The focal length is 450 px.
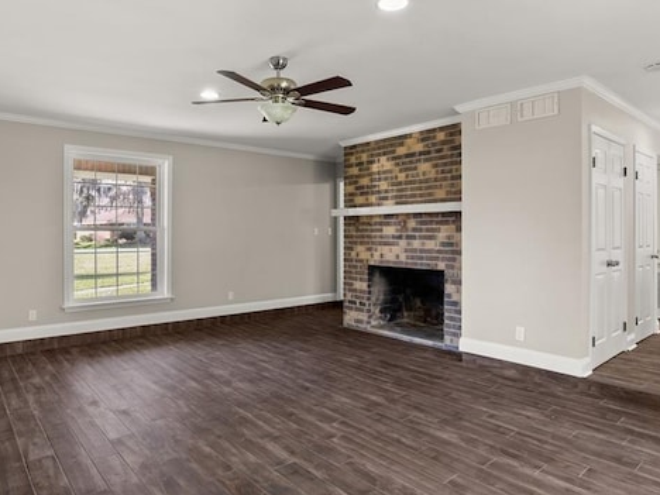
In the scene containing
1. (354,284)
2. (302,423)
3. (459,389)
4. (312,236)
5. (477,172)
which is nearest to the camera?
(302,423)

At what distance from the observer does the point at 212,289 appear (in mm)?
6386

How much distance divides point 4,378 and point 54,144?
2.62 m

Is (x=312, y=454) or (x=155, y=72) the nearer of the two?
(x=312, y=454)

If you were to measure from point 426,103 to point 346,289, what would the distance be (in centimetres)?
282

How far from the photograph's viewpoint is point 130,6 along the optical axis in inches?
96.8

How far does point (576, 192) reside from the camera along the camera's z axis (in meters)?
3.94

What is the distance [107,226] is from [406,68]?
13.2ft

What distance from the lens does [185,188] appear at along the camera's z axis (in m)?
6.08

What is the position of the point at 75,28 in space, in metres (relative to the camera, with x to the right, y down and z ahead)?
(-1.60, -1.38, 2.72)

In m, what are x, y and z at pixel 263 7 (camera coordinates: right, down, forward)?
(-0.38, -1.35, 2.50)

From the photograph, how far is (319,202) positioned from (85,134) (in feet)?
12.3

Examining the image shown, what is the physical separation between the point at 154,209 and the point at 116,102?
1.86m

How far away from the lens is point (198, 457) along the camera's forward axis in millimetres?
2631

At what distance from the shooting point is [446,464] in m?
2.63

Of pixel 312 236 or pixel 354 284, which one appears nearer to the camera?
pixel 354 284

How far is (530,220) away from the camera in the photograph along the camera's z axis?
4.22 metres

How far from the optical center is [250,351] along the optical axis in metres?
4.94

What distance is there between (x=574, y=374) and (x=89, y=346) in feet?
16.3

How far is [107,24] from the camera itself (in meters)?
2.67

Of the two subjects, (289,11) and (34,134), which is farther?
(34,134)

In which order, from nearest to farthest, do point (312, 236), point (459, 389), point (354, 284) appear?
1. point (459, 389)
2. point (354, 284)
3. point (312, 236)

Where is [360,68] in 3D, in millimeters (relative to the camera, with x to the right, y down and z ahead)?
(229, -1394, 3507)
